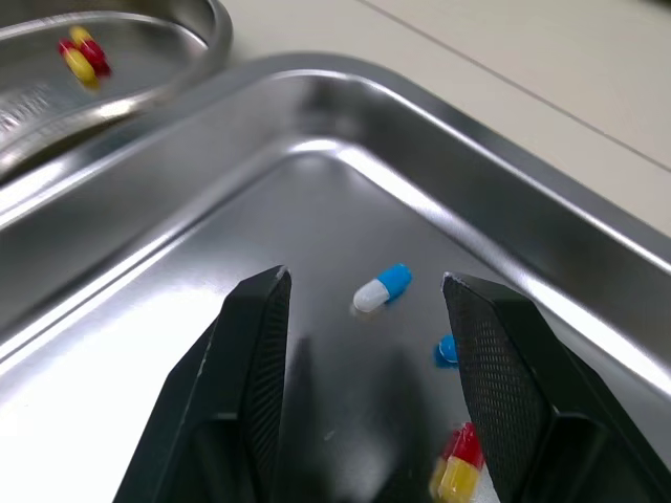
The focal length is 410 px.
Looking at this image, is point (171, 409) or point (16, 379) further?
point (16, 379)

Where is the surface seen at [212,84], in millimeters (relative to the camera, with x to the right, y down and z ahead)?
(-41, -56, 135)

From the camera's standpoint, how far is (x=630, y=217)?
0.12 m

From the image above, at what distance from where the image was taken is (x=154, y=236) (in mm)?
129

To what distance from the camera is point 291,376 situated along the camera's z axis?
0.371 ft

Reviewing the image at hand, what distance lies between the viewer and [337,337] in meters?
0.12

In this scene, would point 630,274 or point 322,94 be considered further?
point 322,94

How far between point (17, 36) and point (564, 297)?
0.25 meters

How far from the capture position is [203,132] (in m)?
0.13

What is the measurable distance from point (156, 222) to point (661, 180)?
0.654ft

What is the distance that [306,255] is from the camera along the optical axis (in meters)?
0.14

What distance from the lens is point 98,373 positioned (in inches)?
4.28

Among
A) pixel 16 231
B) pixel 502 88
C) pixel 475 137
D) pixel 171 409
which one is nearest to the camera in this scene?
pixel 171 409

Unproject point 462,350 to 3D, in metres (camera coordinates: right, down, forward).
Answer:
(0.032, 0.024, 0.103)

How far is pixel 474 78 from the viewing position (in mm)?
199

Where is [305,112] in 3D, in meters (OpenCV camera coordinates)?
(-0.011, -0.051, 0.148)

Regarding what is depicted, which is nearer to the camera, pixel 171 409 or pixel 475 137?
pixel 171 409

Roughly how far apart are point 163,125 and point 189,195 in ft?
0.08

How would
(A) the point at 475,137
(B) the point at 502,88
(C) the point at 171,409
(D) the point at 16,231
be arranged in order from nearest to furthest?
(C) the point at 171,409
(D) the point at 16,231
(A) the point at 475,137
(B) the point at 502,88

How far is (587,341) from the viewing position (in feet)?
0.41

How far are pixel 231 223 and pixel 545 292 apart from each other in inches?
4.18

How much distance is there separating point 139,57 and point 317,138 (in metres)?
0.10

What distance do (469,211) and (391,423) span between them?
74 millimetres
